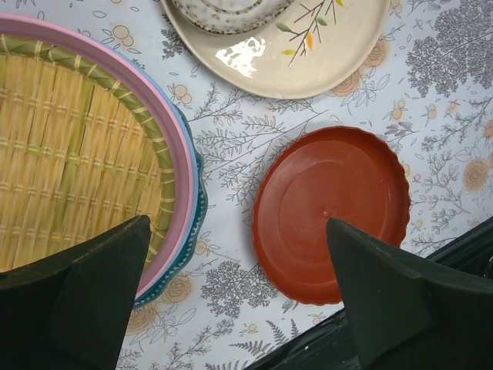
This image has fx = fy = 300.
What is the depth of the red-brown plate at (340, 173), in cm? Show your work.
Physical size ≈ 16.9 cm
Edge pixels: (265, 271), (390, 151)
Apparent size = sqrt((390 - 265)^2 + (271 - 151)^2) = 173 px
Depth = focal length * physical size / apparent size = 300 * 16.9 / 173 = 29.3 cm
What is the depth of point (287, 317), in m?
0.310
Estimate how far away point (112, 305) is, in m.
0.108
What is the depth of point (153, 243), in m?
0.217
